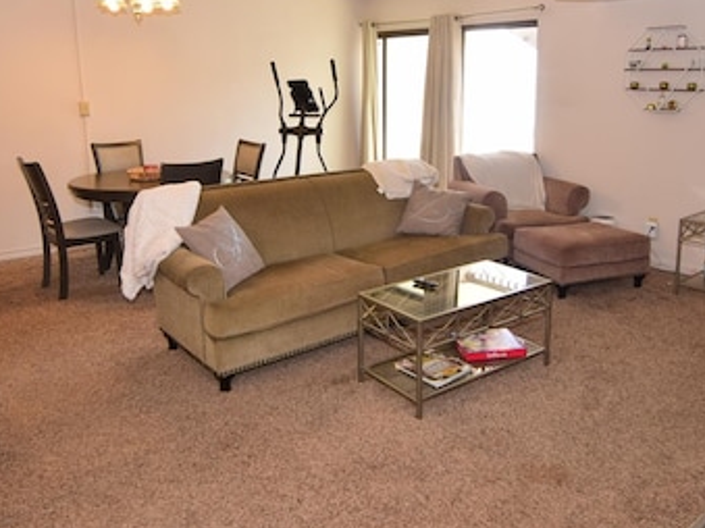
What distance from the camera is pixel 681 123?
455 centimetres

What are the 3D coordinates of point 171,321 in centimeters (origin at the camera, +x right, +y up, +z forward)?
(-95, -29, 346)

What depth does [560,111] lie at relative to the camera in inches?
207

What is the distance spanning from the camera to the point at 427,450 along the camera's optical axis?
8.65 feet

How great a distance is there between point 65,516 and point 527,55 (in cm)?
491

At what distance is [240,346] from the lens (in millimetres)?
3118

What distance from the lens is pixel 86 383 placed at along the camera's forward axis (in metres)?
3.26

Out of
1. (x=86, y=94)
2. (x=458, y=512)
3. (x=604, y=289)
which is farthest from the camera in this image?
(x=86, y=94)

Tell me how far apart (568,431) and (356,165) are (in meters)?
5.09

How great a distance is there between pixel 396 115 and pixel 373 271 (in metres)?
3.91

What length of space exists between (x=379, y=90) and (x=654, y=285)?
3.70m

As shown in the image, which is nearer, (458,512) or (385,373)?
(458,512)

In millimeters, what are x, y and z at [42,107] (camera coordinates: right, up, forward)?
(-2552, 1311, 5280)

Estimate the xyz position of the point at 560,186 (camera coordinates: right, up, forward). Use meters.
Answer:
(1.69, 0.64, 5.07)

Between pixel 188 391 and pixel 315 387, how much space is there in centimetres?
60

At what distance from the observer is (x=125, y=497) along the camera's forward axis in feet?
7.91

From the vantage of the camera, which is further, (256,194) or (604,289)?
(604,289)

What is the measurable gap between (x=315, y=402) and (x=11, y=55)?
3.99 m

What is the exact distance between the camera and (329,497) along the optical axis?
2378mm

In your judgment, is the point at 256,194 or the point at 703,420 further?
the point at 256,194

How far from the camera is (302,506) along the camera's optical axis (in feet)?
7.68

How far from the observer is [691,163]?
4.55 metres

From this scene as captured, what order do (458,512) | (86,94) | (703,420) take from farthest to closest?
(86,94) → (703,420) → (458,512)
